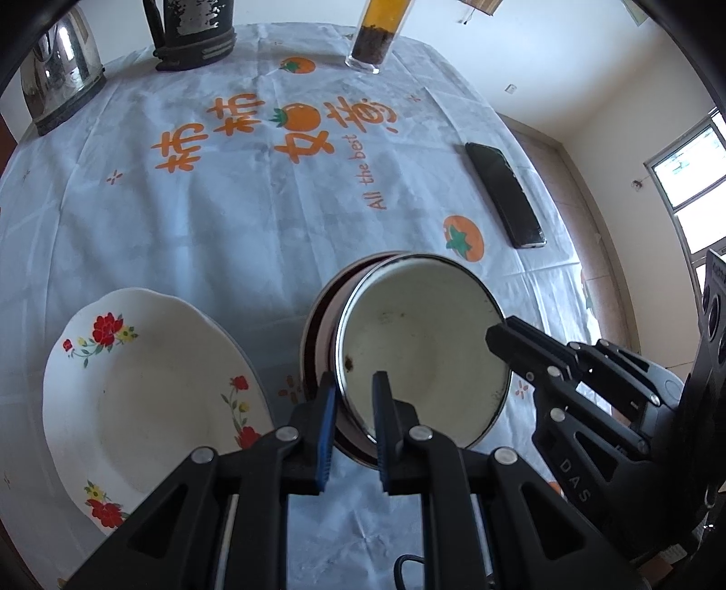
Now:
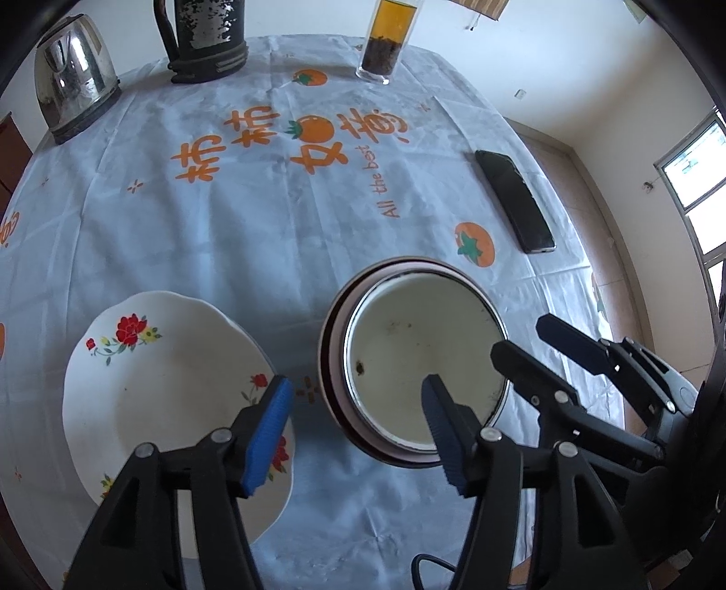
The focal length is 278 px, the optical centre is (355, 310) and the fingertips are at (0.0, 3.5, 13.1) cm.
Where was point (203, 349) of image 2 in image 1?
[180, 349]
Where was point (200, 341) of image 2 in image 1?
[178, 341]
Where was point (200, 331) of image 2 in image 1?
[178, 330]
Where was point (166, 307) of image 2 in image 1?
[143, 305]
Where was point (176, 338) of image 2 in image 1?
[153, 337]
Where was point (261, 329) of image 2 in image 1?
[241, 327]
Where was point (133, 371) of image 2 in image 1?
[111, 372]
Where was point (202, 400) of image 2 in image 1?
[182, 402]
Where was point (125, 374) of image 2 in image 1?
[103, 376]
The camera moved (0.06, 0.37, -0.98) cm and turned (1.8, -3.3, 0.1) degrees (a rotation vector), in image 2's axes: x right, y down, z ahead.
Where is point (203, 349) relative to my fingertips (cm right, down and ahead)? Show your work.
Match in image 1: (180, 349)
Lens distortion: too large to triangulate
Depth ≈ 15.7 cm
Right of the camera ≈ -9.7 cm
Down from the camera ≈ 2.5 cm
Offset = (right, down, depth) − fingertips = (-9.7, 2.5, 15.7) − (0.0, 3.5, 13.1) = (-9.7, -1.0, 2.6) cm
Would closing now pinch that exact spot? no
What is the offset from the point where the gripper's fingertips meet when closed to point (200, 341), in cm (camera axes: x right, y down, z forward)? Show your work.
Match in image 1: (178, 341)
Lens distortion: too large to triangulate
Depth ≈ 15.6 cm
Right of the camera ≈ -9.8 cm
Down from the camera ≈ 2.0 cm
Offset = (right, down, depth) − fingertips = (-9.8, 2.0, 15.6) − (0.0, 3.5, 13.1) = (-9.8, -1.5, 2.5) cm
Would closing now pinch that exact spot? no
